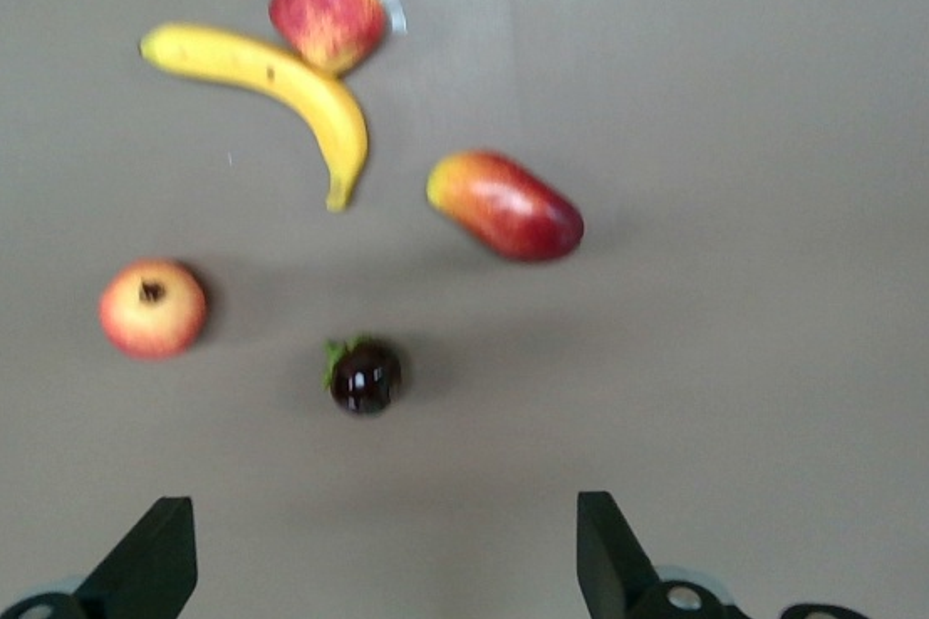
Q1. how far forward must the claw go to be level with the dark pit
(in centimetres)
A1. About 31.7 centimetres

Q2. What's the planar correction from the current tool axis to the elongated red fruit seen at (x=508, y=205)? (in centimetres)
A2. 6.6 centimetres to the right and 7.7 centimetres up

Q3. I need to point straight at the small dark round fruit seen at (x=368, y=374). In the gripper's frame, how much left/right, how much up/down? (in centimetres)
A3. 4.0 centimetres to the left and 5.5 centimetres down

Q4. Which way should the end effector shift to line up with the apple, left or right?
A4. Left

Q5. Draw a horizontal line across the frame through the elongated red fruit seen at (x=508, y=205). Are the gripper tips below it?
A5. Yes

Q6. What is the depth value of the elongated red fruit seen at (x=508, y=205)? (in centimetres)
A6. About 46.8 centimetres

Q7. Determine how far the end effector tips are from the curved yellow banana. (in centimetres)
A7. About 37.3 centimetres

